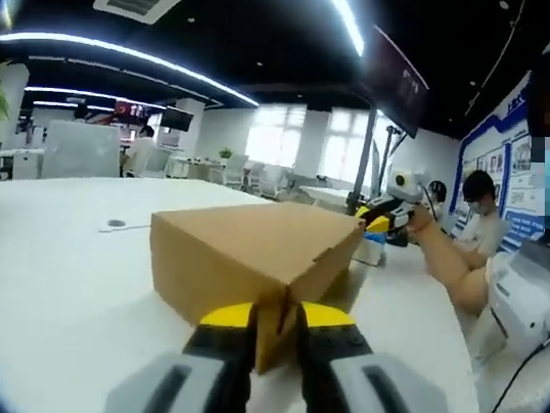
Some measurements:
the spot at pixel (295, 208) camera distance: 0.3m
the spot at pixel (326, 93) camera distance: 3.8m
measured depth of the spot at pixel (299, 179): 4.6m
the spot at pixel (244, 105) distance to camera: 5.4m
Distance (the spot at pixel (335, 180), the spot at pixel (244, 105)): 3.2m
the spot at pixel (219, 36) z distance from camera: 2.3m
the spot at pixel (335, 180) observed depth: 4.4m
